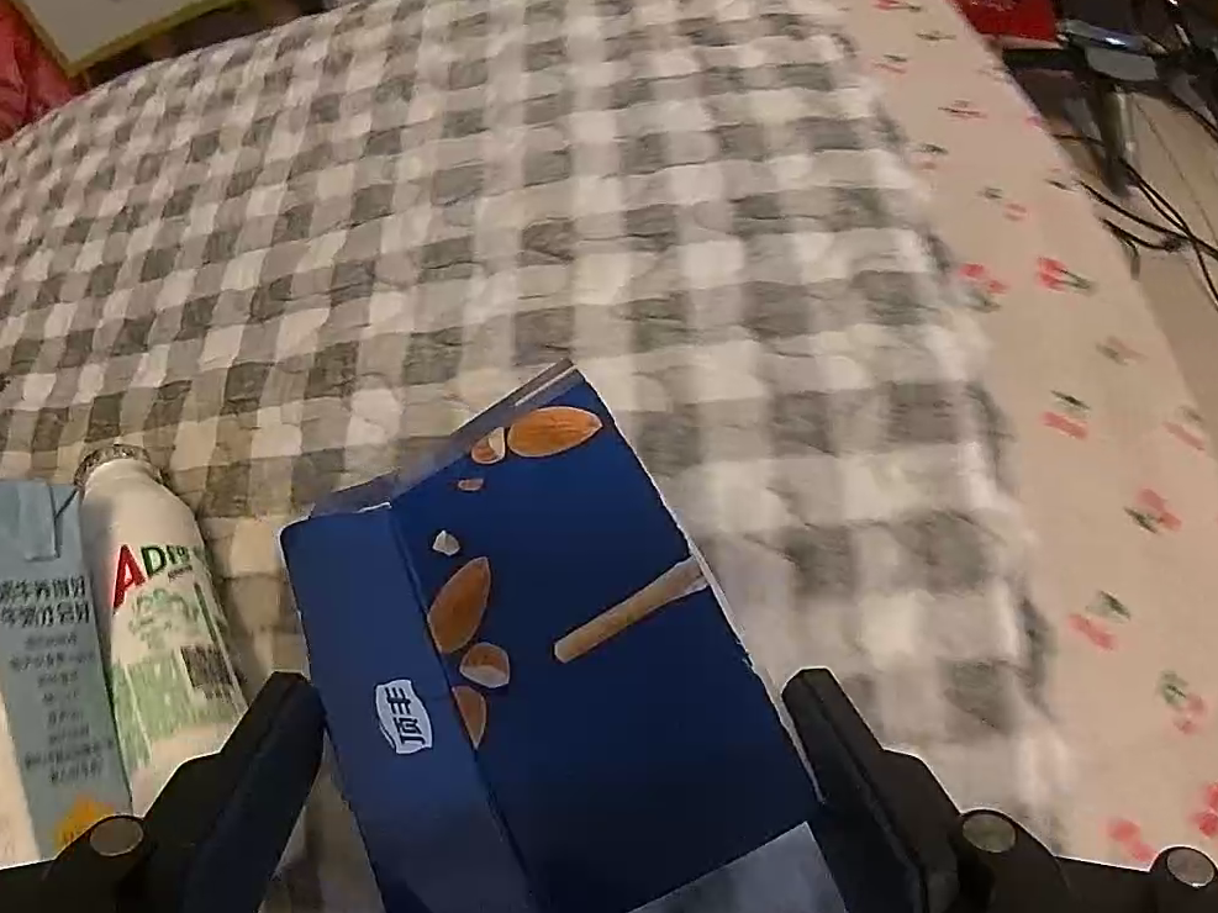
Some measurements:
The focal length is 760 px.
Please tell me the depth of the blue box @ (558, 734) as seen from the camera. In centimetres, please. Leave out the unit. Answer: 10.3
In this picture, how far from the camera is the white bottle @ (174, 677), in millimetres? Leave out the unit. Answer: 140
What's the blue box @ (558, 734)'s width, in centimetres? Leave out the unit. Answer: 6.3
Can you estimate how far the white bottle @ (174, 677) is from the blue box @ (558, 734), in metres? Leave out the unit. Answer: 0.087
